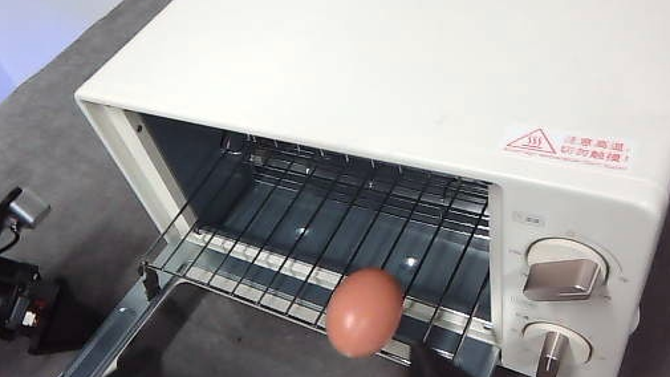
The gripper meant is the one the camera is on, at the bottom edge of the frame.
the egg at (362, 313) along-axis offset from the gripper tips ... 0.21 m
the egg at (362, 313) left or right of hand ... right
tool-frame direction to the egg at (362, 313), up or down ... down
